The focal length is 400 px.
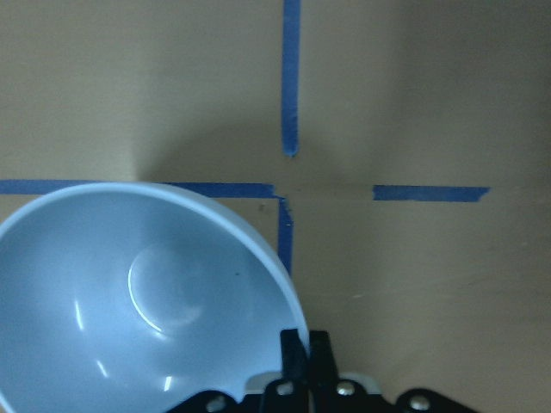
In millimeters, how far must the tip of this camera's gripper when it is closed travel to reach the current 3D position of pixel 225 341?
68

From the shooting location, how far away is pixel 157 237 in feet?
0.681

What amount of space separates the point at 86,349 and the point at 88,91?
0.149 metres

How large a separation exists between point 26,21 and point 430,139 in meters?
0.250

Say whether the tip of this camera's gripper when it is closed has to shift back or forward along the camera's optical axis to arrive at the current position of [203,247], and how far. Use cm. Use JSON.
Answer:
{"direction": "forward", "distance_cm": 5.3}

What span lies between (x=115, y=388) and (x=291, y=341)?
0.338ft

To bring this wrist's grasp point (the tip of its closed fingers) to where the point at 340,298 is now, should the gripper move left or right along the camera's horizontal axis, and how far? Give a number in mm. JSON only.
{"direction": "right", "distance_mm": 30}

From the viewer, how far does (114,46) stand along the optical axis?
9.21 inches

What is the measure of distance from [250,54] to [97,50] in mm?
91

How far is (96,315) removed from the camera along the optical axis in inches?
7.79

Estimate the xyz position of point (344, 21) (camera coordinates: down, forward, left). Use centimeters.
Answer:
(-10.6, 22.9, -3.8)

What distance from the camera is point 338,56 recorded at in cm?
23.4

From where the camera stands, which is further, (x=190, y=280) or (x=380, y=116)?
(x=380, y=116)

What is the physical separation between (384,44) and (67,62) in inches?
7.39

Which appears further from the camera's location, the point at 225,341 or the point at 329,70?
the point at 329,70

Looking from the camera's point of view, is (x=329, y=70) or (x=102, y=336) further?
(x=329, y=70)

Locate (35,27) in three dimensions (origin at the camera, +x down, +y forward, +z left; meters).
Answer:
(-0.105, 0.232, 0.142)

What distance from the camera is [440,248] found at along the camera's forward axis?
0.265 m

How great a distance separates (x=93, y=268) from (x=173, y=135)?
9.4 centimetres

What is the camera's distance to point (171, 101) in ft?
0.794

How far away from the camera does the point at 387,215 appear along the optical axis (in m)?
0.259

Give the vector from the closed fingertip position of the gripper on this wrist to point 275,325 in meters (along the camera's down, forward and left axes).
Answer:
(0.001, 0.039, 0.014)

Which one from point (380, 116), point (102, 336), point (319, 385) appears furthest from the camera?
point (380, 116)

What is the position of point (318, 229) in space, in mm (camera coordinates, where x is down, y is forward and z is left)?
(15, 262, -26)

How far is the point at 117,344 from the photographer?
201 mm

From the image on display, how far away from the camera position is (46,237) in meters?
0.172

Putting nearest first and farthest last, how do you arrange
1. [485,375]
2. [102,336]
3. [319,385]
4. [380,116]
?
[319,385]
[102,336]
[380,116]
[485,375]
